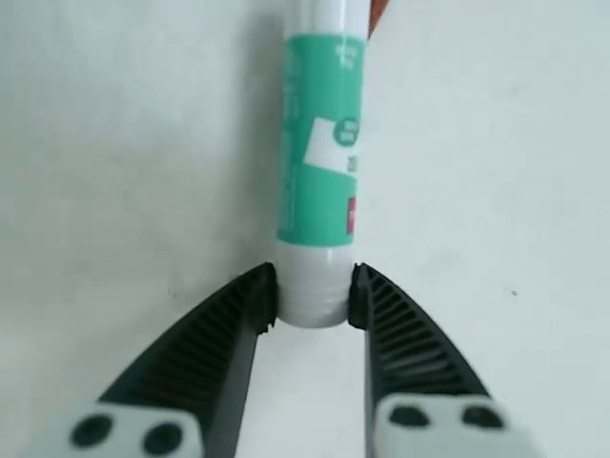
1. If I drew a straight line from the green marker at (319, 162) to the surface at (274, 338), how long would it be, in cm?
7.8 centimeters
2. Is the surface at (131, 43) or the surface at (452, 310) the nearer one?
the surface at (131, 43)
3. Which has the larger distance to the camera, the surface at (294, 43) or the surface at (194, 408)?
the surface at (294, 43)
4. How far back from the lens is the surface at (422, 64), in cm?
16.9 centimeters
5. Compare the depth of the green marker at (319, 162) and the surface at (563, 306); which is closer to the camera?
the green marker at (319, 162)
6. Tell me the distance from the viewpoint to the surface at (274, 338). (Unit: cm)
17.0 centimeters
